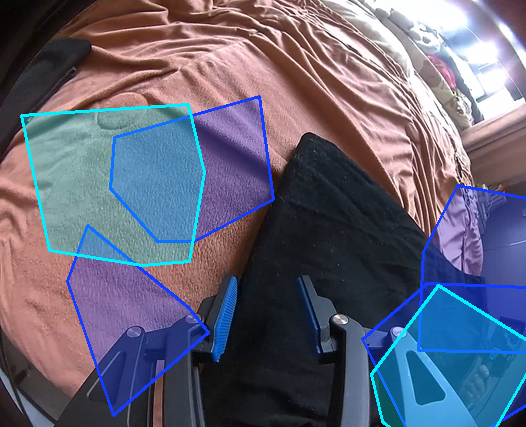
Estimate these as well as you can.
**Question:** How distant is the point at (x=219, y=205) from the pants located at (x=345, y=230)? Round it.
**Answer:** 11 centimeters.

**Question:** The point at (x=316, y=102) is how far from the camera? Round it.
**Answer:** 23 centimeters.

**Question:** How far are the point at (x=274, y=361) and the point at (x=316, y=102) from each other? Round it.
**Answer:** 30 centimeters.

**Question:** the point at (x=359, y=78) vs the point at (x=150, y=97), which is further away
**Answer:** The point at (x=359, y=78).

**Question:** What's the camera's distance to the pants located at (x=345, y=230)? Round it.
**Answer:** 18 centimeters.

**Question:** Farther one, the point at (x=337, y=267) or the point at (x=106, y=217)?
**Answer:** The point at (x=337, y=267).

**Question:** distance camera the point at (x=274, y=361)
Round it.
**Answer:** 12 centimeters.

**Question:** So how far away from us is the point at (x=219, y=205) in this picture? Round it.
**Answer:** 16 centimeters.

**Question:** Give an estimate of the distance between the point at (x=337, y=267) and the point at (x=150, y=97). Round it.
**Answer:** 24 centimeters.

